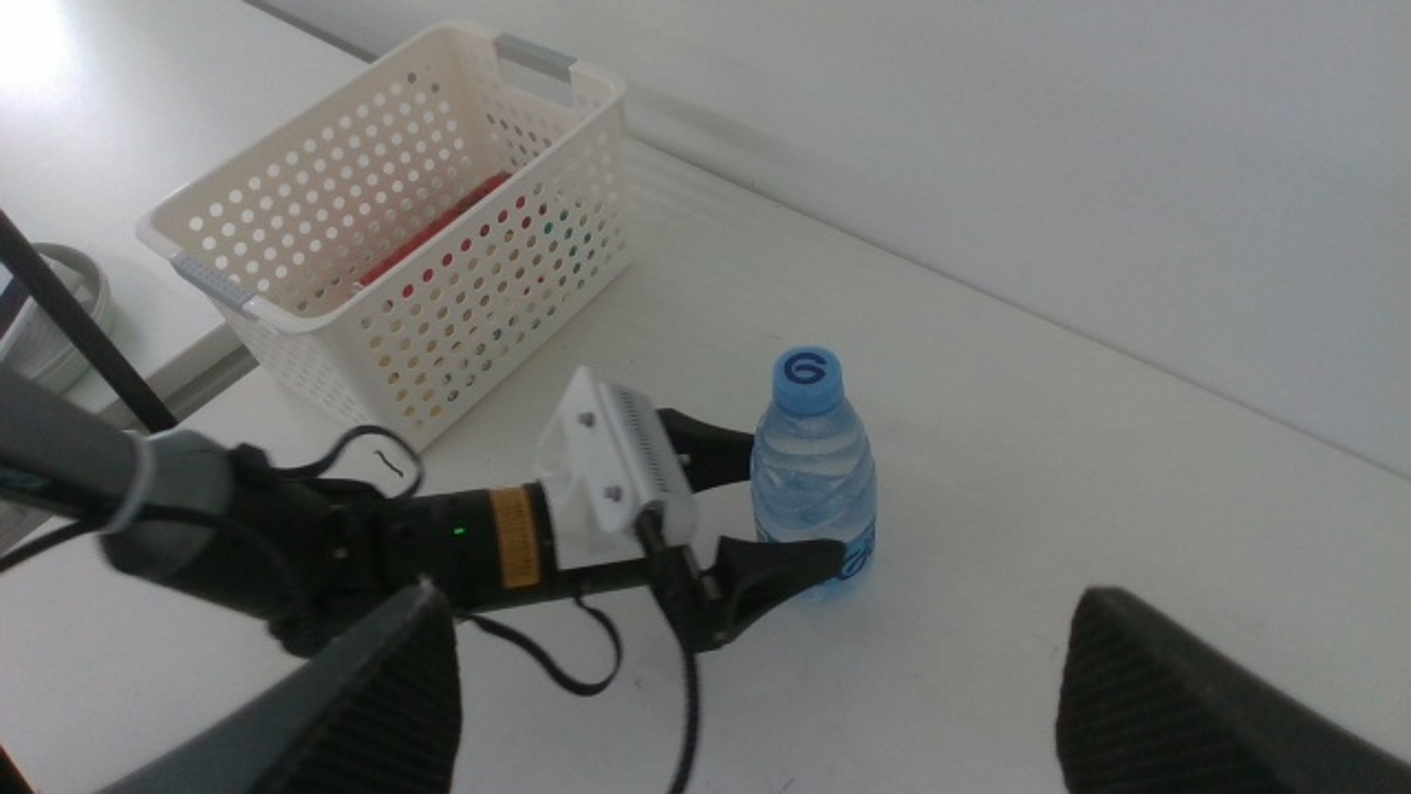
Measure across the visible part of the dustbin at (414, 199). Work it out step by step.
True size ~ 21.3 cm
Opposite edges: (324, 99), (543, 341)
Size in the image = sqrt((543 - 324)**2 + (341 - 99)**2) = 326 px
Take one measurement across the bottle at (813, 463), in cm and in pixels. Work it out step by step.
True size ~ 6.0 cm
Opposite edges: (750, 463), (874, 463)
Size in the image = 874 - 750 = 124 px
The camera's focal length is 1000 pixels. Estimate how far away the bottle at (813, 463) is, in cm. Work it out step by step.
Distance from the camera = focal length * true size / size in the image = 1000 * 6.0 / 124 = 48.4 cm
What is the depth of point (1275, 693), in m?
0.091
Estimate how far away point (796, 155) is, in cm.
73.4
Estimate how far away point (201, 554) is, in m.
0.355
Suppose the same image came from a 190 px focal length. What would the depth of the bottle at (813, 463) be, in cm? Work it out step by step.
Distance from the camera = focal length * true size / size in the image = 190 * 6.0 / 124 = 9.2 cm
